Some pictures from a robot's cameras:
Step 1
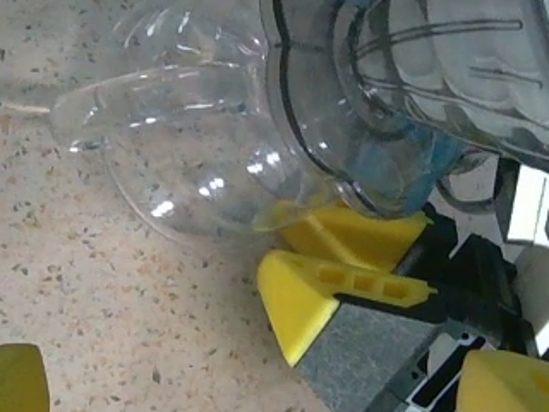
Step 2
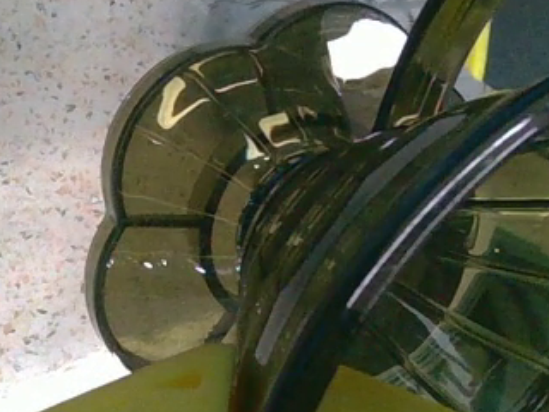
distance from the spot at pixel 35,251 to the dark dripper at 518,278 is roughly 185 mm
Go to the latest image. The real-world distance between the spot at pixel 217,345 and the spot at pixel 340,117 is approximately 62 mm.
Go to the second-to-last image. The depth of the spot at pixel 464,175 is 428 mm.
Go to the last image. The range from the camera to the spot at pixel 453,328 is 144 mm.
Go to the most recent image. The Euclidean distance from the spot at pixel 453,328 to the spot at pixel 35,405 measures 181 mm.
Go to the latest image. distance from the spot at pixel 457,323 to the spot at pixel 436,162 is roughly 88 mm
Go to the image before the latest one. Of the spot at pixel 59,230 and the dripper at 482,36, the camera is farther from the spot at pixel 59,230.
